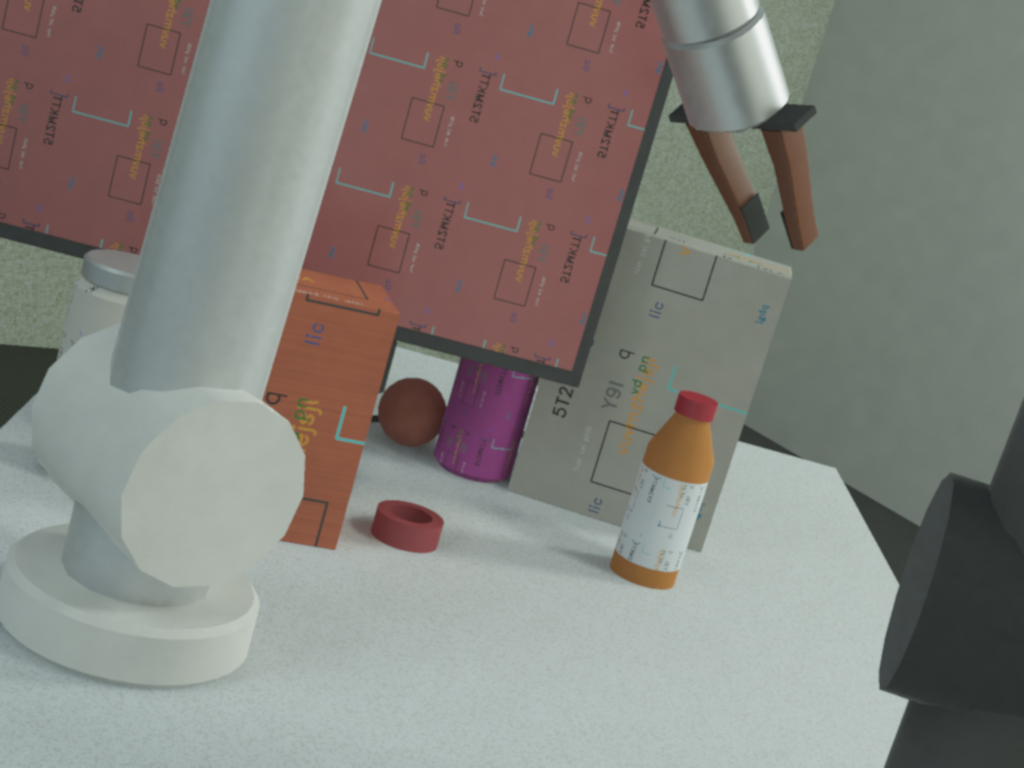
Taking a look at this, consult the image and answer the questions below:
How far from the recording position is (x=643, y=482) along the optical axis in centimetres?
129.4

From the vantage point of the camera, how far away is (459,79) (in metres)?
1.29

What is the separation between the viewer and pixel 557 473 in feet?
4.65

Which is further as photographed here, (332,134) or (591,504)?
(591,504)

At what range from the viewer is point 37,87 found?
1274 millimetres

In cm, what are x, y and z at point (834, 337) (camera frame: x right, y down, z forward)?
(87.8, -12.7, 484.3)

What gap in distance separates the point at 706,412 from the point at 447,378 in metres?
0.47

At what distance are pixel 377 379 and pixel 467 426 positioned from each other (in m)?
0.25

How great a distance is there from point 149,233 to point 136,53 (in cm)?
38.6

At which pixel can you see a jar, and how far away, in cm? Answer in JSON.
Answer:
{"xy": [484, 421], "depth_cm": 140.6}

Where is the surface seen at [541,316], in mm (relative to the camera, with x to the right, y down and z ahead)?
(22, -51, 1340)

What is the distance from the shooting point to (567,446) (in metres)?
1.41

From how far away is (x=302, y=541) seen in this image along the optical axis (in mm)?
1192

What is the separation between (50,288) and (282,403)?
2.90 meters

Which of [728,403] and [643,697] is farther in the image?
[728,403]

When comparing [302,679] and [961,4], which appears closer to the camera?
[302,679]

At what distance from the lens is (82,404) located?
94.2 centimetres

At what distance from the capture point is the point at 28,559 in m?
0.97
